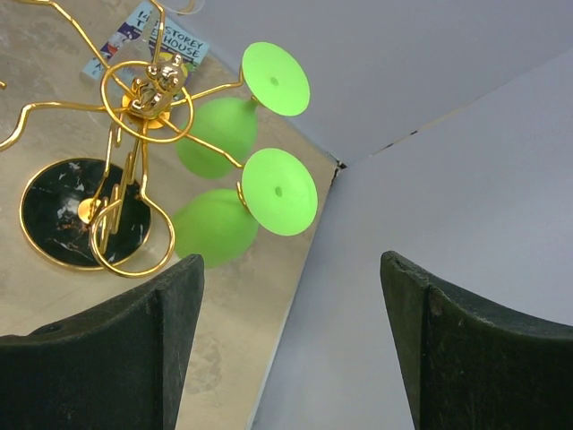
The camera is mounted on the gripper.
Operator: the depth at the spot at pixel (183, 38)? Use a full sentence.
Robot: The picture puts the spot at pixel (183, 38) at a depth of 62.3 centimeters.
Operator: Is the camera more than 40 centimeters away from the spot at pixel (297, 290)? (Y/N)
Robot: Y
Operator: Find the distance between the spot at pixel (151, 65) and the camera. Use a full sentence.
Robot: The range from the camera to the spot at pixel (151, 65) is 22.9 centimeters.
